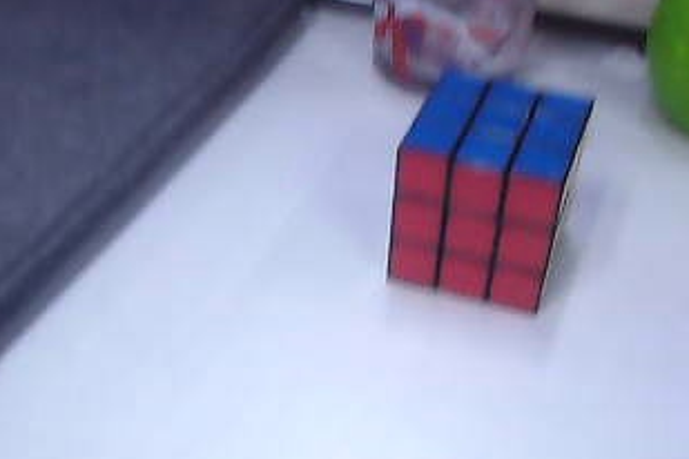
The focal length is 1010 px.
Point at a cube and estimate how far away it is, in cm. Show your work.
Position in the image: (489, 150)
Endpoints: (454, 291), (507, 81)
Apparent size = sqrt((507 - 454)^2 + (291 - 81)^2) = 217 px
Physical size: about 7.8 cm
Depth = focal length * physical size / apparent size = 1010 * 7.8 / 217 = 36.3 cm
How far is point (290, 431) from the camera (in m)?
0.32
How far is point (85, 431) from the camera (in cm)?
31.7
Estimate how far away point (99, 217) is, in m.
0.38
